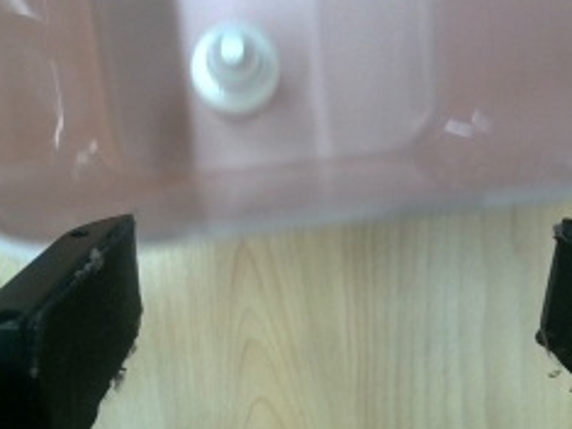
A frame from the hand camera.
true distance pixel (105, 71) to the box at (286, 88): 7.6 cm
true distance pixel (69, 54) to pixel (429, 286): 18.8 cm
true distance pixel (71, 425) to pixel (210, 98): 17.5 cm
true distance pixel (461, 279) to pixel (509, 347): 4.5 cm
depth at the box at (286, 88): 23.0 cm
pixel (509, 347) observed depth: 25.9 cm
